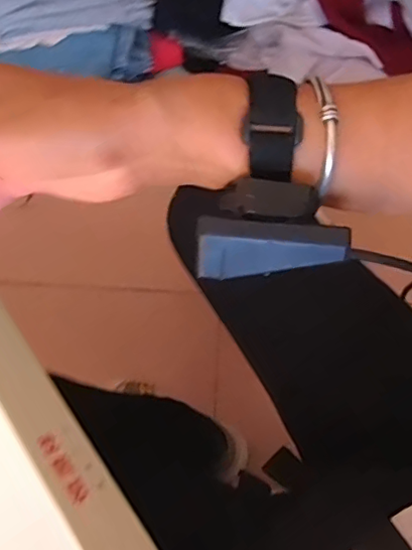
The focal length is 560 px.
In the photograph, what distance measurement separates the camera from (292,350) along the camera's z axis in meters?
0.506

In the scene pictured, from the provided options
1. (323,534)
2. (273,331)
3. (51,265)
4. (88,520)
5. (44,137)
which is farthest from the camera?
(51,265)

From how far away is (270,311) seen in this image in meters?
0.512

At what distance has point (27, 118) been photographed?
0.241m

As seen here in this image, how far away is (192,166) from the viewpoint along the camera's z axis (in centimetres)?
26.6

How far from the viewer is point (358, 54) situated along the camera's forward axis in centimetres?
80.8

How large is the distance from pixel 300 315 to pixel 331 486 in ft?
0.460

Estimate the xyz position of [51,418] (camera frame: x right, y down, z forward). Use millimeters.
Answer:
(-102, 94, 396)

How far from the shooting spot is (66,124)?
0.802ft

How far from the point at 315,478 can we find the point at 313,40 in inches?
24.53

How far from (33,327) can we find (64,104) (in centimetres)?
66.2

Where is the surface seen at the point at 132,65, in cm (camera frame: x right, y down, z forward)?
(-10.4, -29.9, 78.7)

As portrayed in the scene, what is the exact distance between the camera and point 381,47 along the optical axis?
2.678 ft

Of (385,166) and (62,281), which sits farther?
(62,281)

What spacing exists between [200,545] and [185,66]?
69.6 centimetres

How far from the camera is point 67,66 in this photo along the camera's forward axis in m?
0.778

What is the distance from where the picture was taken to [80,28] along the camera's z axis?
0.753 m

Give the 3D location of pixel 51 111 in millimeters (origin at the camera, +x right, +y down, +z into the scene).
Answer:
(-66, -71, 241)

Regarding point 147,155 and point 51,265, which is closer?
point 147,155

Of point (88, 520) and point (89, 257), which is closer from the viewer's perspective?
point (88, 520)

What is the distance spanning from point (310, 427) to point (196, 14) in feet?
2.443

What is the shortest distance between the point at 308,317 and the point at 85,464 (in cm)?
22.2

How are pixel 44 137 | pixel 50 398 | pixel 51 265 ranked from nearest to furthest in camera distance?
pixel 44 137 → pixel 50 398 → pixel 51 265
